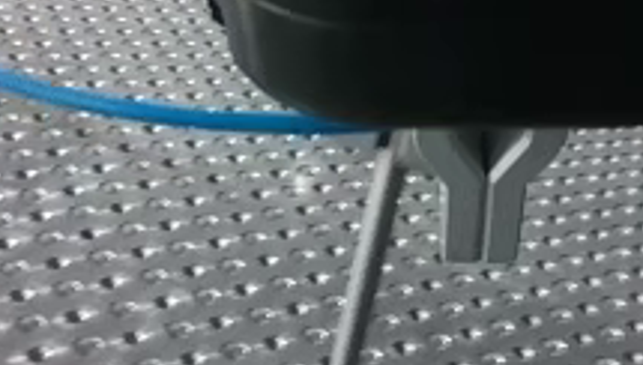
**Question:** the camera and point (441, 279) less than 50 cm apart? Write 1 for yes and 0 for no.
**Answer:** 1

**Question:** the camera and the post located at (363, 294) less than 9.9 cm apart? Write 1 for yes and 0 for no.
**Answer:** 0

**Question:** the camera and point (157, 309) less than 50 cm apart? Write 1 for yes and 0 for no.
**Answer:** 1

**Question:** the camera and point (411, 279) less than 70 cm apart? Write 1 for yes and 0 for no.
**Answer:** 1

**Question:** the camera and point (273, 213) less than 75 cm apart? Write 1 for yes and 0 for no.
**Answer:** 1

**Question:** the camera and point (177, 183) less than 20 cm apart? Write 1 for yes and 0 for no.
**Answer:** 0

